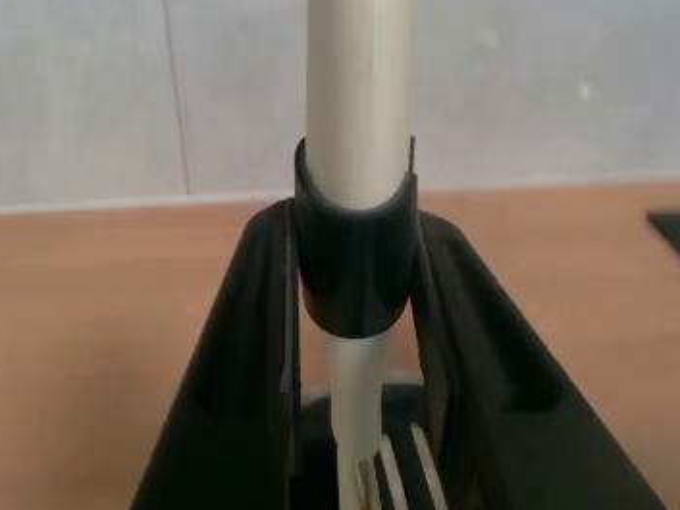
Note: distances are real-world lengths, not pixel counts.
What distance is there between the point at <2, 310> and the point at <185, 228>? approximately 200 millimeters
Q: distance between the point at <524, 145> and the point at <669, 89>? approximately 153 millimeters
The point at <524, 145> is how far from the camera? approximately 649 millimeters
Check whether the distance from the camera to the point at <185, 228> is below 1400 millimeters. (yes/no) yes
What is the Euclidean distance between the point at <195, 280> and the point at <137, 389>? approximately 138 millimeters
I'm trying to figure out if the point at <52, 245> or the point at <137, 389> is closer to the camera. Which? the point at <137, 389>
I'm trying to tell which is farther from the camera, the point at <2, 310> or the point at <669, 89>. the point at <669, 89>
